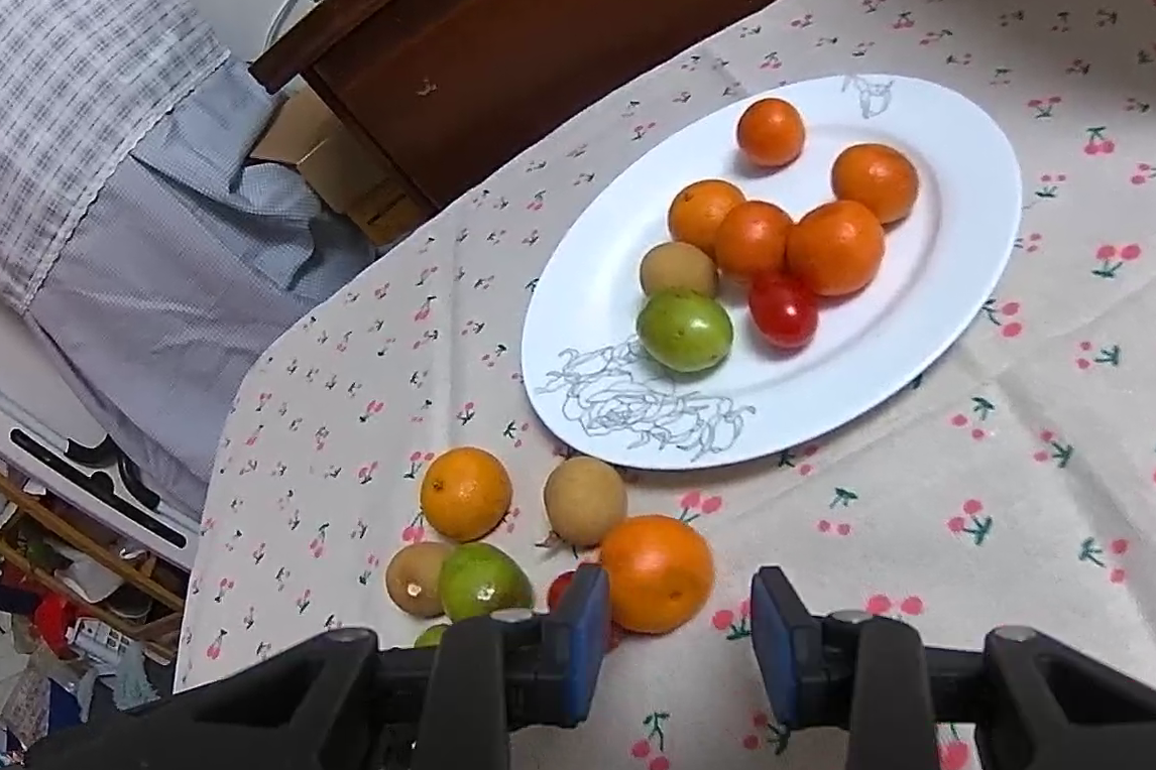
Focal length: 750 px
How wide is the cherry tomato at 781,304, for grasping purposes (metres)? 0.022 m
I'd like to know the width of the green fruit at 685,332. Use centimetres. 3.3 cm
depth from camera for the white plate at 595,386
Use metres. 0.272 m
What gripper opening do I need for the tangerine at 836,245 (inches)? 1.2 in
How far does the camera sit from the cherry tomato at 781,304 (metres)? 0.235 m
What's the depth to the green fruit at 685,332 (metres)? 0.246 m
